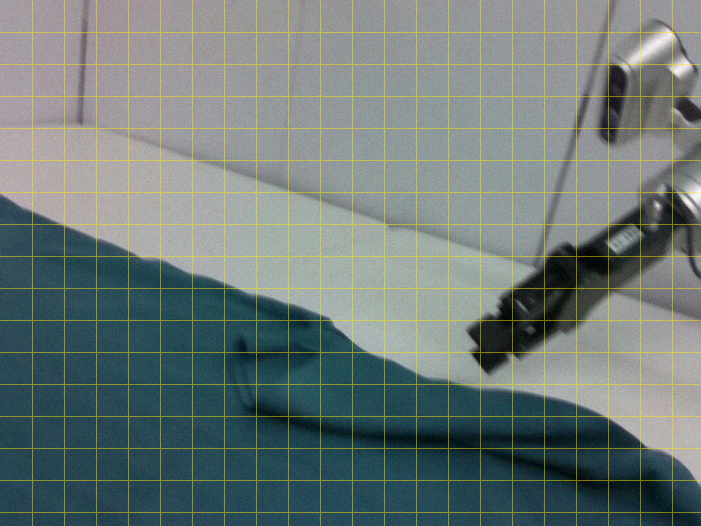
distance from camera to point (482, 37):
31.0 inches
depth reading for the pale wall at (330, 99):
35.4 inches
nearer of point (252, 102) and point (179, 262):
point (179, 262)
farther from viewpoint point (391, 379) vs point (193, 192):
point (193, 192)
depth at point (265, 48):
36.6 inches
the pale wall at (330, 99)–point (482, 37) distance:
8.5 inches
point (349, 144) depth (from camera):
35.5 inches
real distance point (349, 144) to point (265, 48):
7.1 inches
